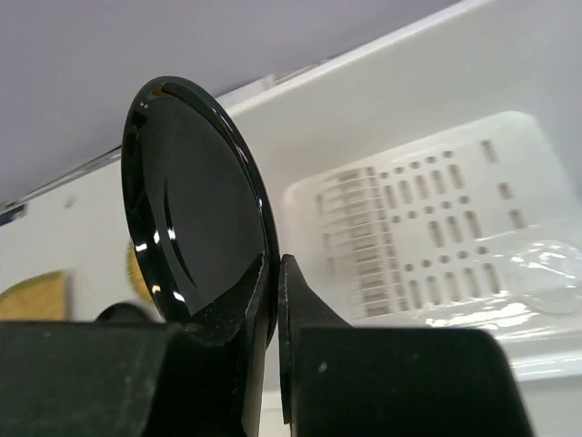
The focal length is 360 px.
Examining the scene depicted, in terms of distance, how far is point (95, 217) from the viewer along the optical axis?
2.213ft

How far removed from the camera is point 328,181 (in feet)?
1.479

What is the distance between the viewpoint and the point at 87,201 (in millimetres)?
701

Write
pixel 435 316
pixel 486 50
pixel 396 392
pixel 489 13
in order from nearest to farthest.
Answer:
pixel 396 392, pixel 489 13, pixel 486 50, pixel 435 316

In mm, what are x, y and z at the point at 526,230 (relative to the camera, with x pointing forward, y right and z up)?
(339, 226, -7)

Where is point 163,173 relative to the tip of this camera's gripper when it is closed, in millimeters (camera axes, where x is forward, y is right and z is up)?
(62, -70, 47)

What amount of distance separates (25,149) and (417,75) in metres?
0.751

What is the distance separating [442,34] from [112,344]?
34.3cm

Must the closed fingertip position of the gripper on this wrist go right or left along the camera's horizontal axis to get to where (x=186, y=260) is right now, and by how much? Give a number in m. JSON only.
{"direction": "left", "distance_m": 0.058}

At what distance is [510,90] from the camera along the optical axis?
353 mm

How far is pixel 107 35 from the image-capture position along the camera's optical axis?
0.509 meters

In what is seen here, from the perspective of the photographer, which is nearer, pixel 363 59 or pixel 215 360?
pixel 215 360

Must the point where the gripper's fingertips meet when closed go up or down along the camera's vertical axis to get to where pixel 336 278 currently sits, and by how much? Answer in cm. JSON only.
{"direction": "down", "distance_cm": 4.5}

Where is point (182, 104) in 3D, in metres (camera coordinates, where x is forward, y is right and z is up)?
(0.175, -0.054, 0.059)

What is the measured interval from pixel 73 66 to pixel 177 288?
507mm

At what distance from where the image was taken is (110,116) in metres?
0.657

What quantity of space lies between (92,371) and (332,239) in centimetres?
39.8

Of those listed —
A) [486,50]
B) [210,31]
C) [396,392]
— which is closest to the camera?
[396,392]

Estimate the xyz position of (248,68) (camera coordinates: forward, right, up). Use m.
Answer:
(0.595, -0.071, 0.260)

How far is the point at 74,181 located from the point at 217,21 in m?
0.468

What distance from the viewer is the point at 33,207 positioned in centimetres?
78.2

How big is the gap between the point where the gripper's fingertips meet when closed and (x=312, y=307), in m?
0.061

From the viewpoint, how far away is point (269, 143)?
0.397 m

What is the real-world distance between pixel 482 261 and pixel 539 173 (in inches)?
4.14

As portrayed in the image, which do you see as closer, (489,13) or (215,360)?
(215,360)

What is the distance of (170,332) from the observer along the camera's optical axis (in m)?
0.035

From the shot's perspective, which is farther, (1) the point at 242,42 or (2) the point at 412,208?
(1) the point at 242,42
